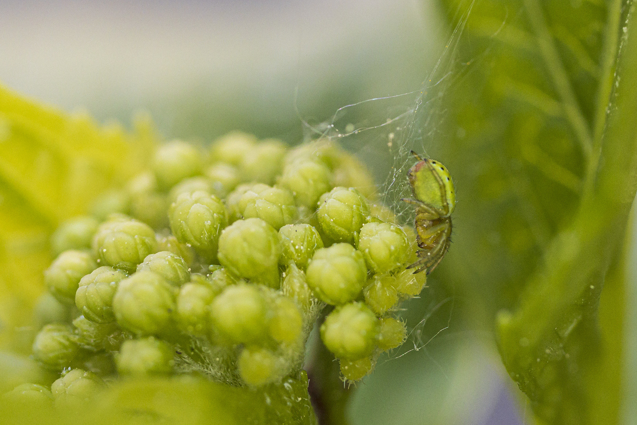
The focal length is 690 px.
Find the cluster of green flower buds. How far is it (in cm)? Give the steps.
Position in the image: (225, 269)
Opposite edges: (37, 311), (410, 231)
Size in pixels = sqrt((410 - 37)^2 + (311 - 231)^2) = 381 px
Actual size: about 1.8 cm
Distance = focal length * actual size / size in pixels = 690 * 1.8 / 381 = 3.3 cm
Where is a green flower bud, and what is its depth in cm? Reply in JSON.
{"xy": [199, 222], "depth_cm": 3.4}
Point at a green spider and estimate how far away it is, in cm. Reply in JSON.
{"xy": [430, 211], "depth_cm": 3.3}
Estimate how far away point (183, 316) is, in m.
0.030
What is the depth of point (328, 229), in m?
0.034
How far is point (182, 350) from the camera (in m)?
0.031
